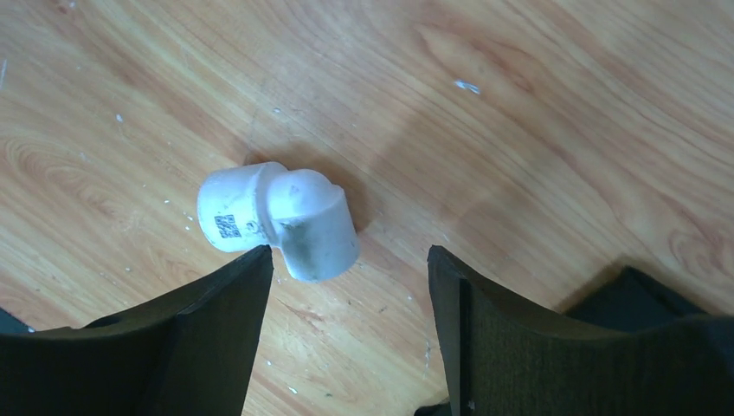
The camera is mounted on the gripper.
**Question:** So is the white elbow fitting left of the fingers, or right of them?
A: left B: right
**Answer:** A: left

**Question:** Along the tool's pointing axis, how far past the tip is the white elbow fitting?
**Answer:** 0.8 cm

